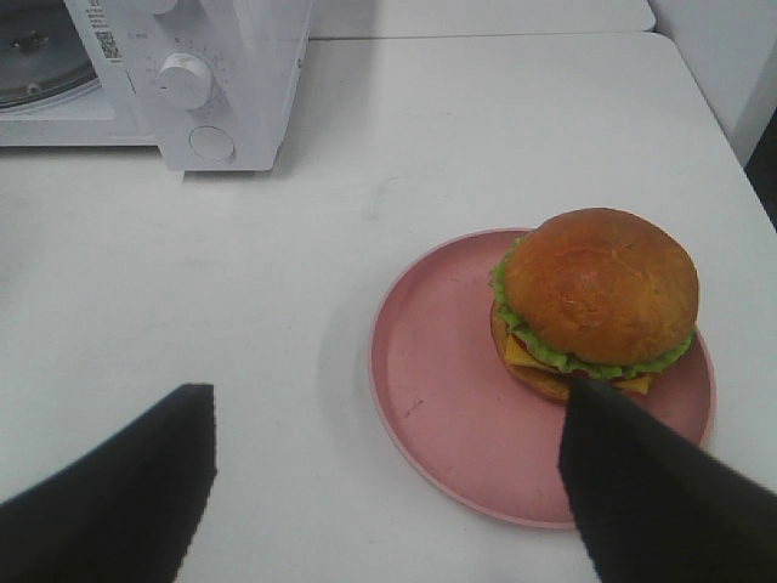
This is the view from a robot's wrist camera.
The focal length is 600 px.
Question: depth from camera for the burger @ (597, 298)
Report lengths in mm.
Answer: 323 mm.

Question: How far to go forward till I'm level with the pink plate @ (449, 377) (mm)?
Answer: 241 mm.

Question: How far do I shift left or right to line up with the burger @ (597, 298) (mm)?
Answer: 115 mm to the right.

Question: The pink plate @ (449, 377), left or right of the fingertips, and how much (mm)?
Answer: 45 mm to the right.

